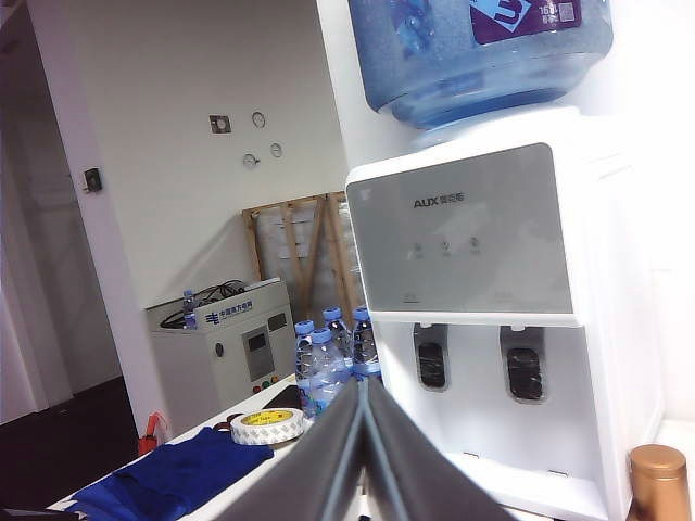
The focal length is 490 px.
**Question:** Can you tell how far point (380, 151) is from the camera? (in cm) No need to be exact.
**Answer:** 78cm

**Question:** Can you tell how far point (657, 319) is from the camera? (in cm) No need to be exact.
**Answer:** 61cm

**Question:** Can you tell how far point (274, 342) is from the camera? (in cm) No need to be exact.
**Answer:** 206cm

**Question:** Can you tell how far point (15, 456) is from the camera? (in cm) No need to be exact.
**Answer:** 246cm

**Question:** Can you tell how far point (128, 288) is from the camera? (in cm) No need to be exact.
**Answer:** 218cm

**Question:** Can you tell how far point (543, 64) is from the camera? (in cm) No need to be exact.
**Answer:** 48cm

